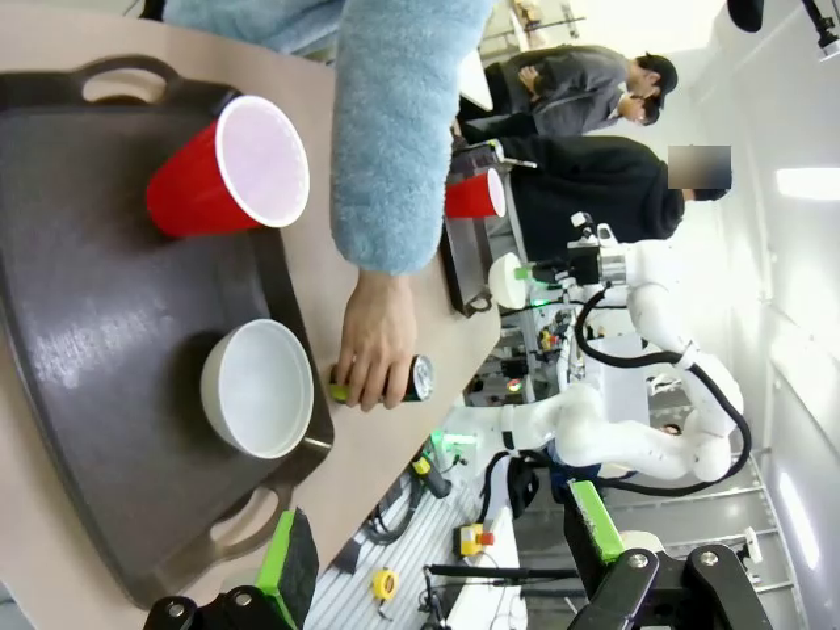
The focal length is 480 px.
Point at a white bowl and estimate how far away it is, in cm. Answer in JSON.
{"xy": [257, 390], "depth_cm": 41.2}
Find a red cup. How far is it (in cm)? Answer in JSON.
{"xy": [267, 171], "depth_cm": 33.3}
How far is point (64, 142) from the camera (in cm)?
26.9
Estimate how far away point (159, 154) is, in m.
0.360
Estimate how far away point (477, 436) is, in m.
1.067
